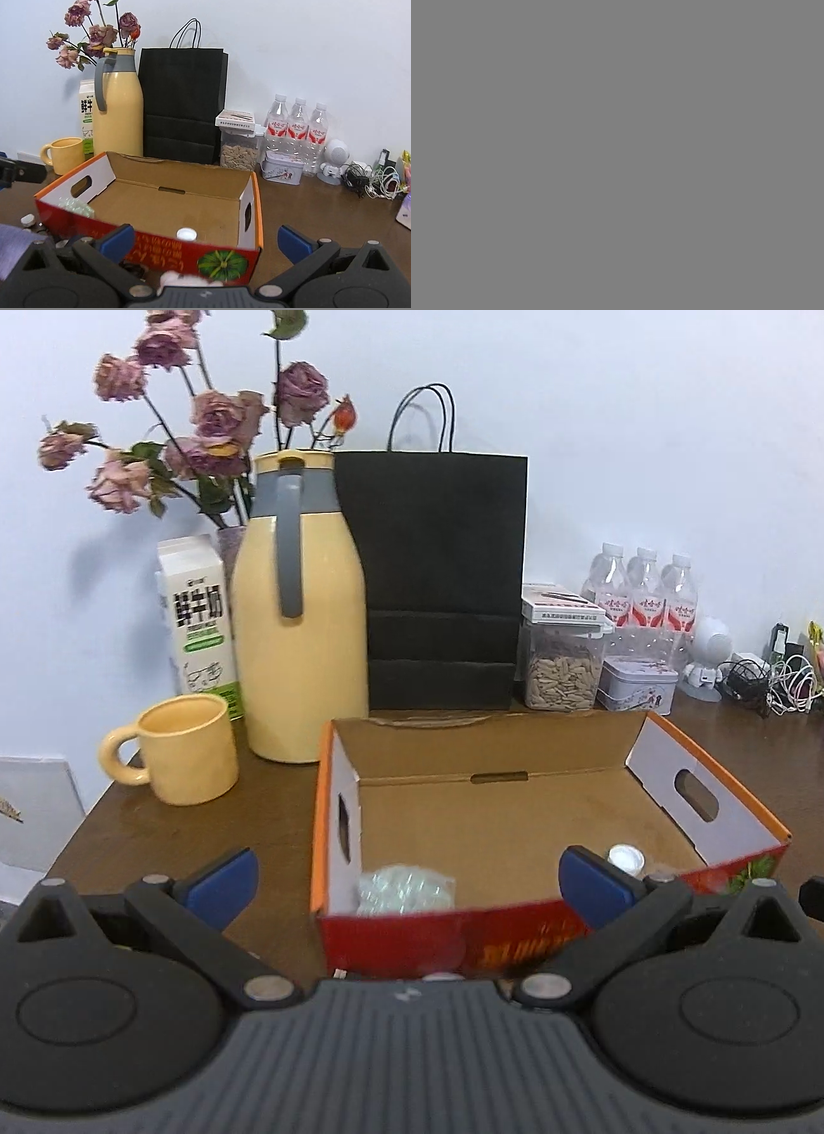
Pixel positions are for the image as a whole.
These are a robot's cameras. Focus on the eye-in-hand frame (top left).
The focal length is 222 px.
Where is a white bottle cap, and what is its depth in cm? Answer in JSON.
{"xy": [186, 232], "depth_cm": 32.7}
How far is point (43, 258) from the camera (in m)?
0.07
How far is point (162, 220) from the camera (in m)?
0.37
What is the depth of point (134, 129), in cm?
52.3
